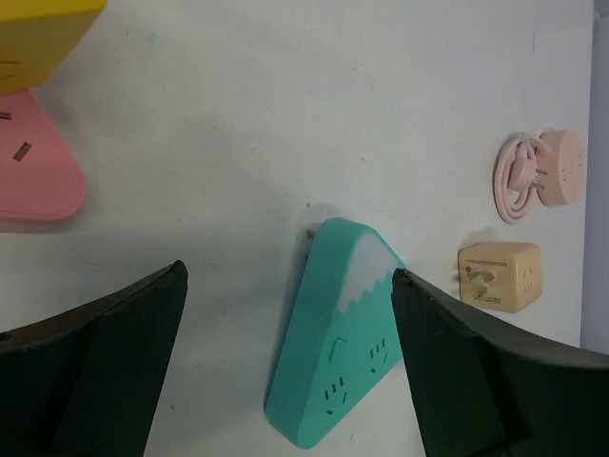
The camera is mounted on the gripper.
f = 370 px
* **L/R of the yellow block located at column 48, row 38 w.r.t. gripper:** Left
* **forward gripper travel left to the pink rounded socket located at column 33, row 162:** 20 mm
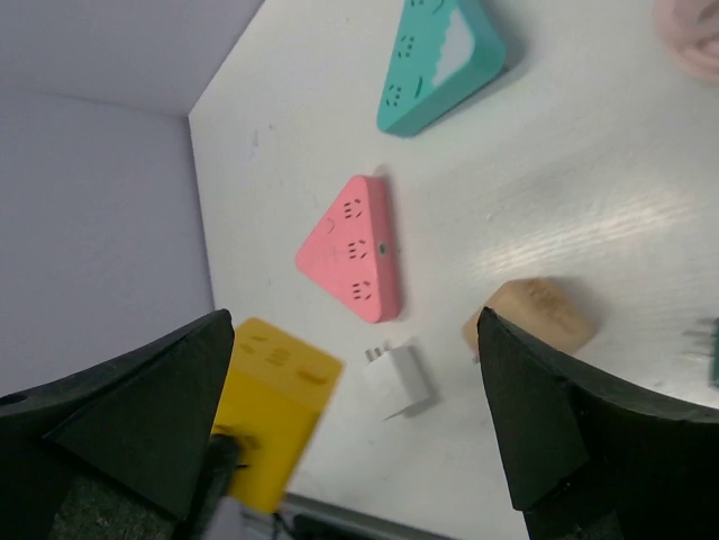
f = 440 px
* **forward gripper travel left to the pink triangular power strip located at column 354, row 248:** 224 mm
